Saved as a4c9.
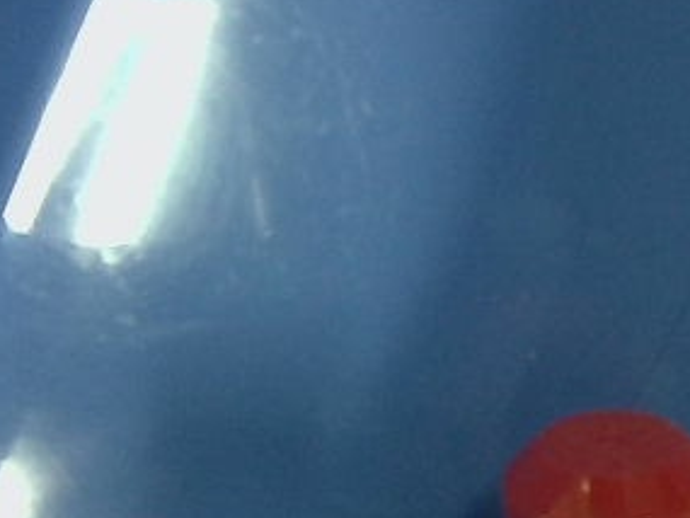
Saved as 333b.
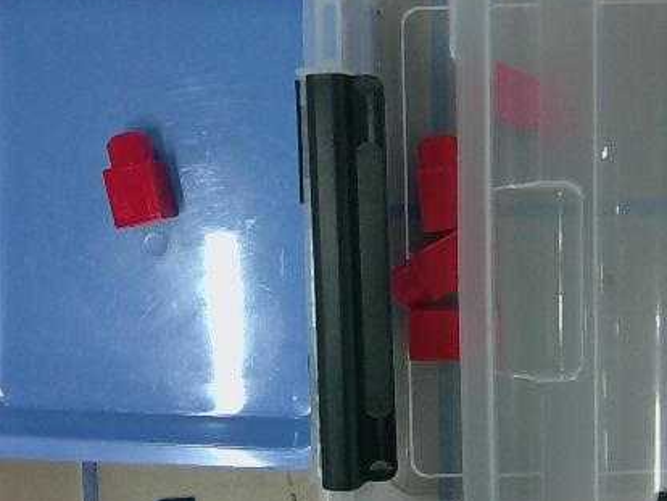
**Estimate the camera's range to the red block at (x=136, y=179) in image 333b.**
About 47.2 cm

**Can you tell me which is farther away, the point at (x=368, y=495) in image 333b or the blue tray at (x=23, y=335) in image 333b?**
The blue tray at (x=23, y=335) in image 333b

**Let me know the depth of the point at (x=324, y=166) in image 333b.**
About 31.0 cm

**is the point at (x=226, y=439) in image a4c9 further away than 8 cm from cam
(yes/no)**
Yes

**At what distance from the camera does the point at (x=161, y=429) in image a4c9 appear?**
About 17.3 cm

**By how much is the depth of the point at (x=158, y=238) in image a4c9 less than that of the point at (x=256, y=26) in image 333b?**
31.6 cm

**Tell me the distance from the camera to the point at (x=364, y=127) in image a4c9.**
About 16.1 cm

